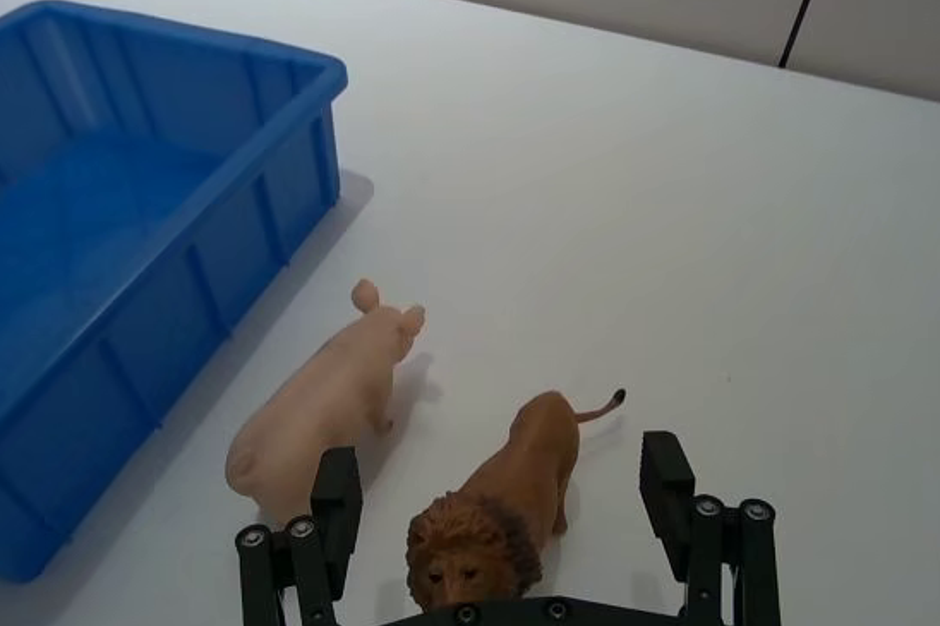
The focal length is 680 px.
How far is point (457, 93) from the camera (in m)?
0.428
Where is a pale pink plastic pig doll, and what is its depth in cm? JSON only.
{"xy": [321, 410], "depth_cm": 20.7}
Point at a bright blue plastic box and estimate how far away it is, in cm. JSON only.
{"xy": [134, 167], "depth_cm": 35.9}
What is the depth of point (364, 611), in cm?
21.2
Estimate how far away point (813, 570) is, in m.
0.227
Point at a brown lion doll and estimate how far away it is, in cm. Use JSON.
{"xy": [477, 542], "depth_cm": 16.4}
